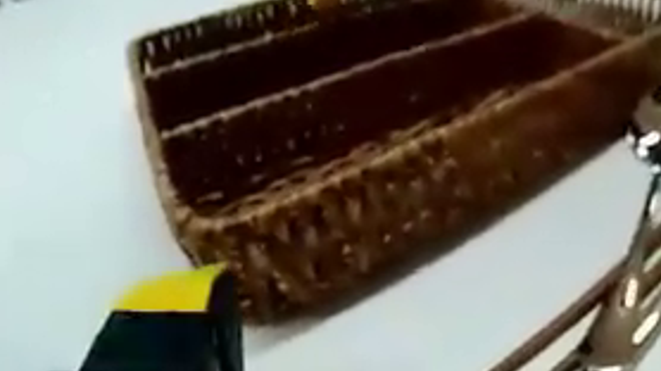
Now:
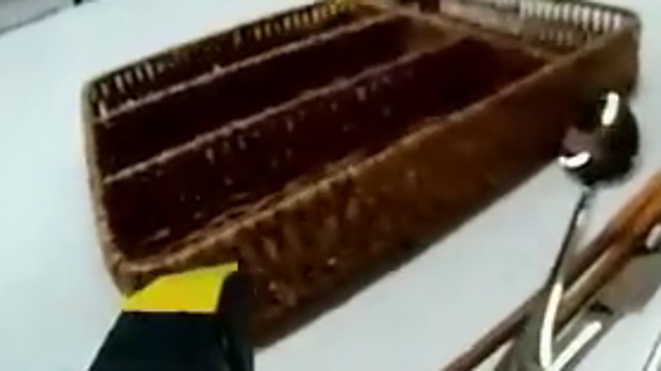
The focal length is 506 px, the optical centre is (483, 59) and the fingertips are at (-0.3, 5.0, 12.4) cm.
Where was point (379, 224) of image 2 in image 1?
[458, 191]
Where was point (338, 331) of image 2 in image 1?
[421, 295]
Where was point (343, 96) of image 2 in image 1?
[412, 64]
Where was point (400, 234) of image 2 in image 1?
[480, 201]
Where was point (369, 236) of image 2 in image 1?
[448, 202]
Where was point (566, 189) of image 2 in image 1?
[638, 166]
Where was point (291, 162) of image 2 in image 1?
[357, 128]
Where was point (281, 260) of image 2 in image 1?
[363, 222]
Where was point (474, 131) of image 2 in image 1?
[552, 104]
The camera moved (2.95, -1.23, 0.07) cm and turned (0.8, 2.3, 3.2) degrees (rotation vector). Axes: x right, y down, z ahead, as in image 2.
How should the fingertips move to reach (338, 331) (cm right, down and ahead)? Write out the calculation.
Match in image 1: (421, 295)
Lens distortion: too large to triangulate
Depth by eye ≈ 17.1 cm
Right of the camera ≈ -5.6 cm
Down from the camera ≈ 10.6 cm
From the fingertips = (right, down, depth) - fingertips = (-5.6, 10.6, 17.1) - (-0.3, 5.0, 12.4) = (-5.3, 5.6, 4.7) cm
Is that point where the fingertips would close? no
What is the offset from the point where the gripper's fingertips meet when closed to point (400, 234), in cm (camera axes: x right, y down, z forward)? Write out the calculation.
Match in image 1: (480, 201)
Lens distortion: small
Without the rotation = (480, 201) rotated by (-0.8, -2.3, -3.2) degrees = (468, 209)
Shift in x = 468 - 400 = 68 px
Pixels from centre = 468 - 483 = -15 px
Depth = (focal length × move right - pixels from centre × move ahead) / shift = (506 × 2.95 - (-15) × 0.07) / 68 = (1492.7 - (-1.05)) / 68 = 1493.75 / 68 = 22.0 cm
Right of the camera ≈ -3.8 cm
Down from the camera ≈ 8.0 cm
From the fingertips = (right, down, depth) - fingertips = (-3.8, 8.0, 22.0) - (-0.3, 5.0, 12.4) = (-3.5, 3.0, 9.6) cm
Is that point where the fingertips would close? no
